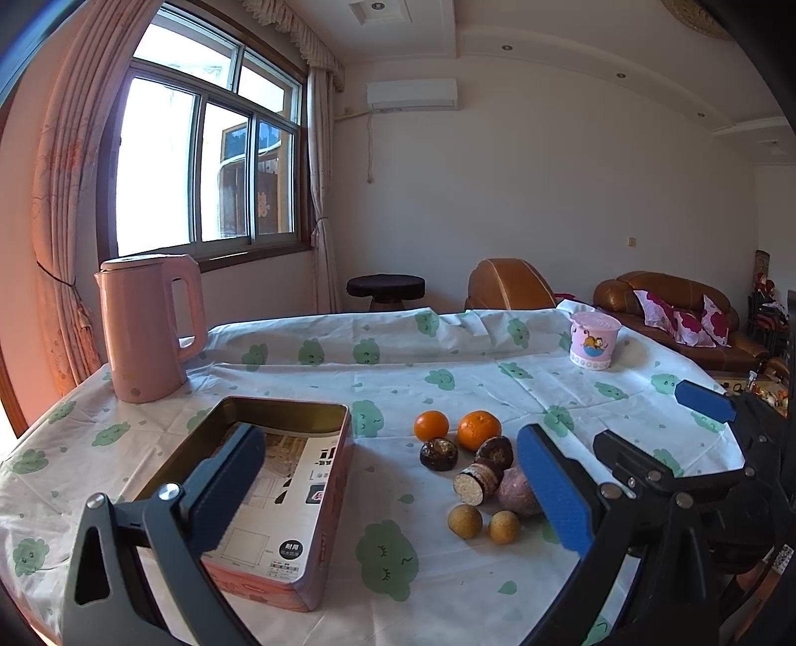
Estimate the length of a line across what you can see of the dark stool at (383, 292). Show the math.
Real size ≈ 55.5 cm
Edges: (348, 293), (424, 291)
Size in pixels = √((424 − 348)² + (293 − 291)²) = 76 px
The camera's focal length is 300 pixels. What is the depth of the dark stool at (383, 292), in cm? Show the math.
Depth = focal length × real size / size in pixels = 300 × 55.5 / 76 = 219.1 cm
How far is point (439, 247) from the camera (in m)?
2.481
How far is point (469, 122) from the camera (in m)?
2.057
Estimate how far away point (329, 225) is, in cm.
235.4
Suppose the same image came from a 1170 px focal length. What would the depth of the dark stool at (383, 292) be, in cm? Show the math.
Depth = focal length × real size / size in pixels = 1170 × 55.5 / 76 = 854.4 cm
